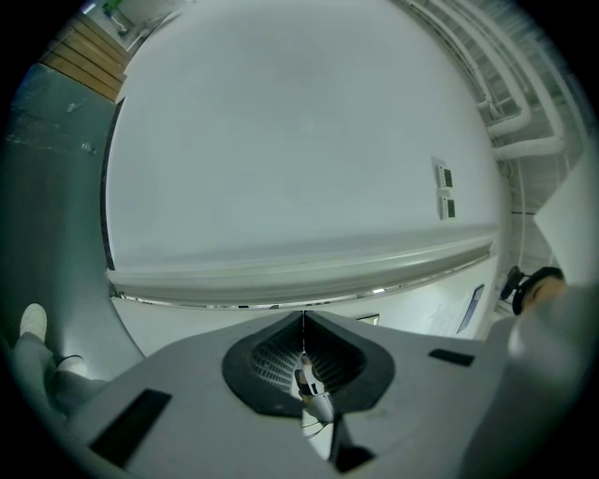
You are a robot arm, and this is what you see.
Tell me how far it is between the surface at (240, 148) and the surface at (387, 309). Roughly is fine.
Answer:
632 millimetres
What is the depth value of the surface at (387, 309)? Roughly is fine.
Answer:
378 millimetres
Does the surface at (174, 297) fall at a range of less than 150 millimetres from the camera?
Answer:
nope
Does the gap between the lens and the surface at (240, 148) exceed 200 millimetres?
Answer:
yep
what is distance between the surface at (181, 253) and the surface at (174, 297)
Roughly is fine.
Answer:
142 millimetres
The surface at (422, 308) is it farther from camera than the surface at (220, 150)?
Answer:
yep
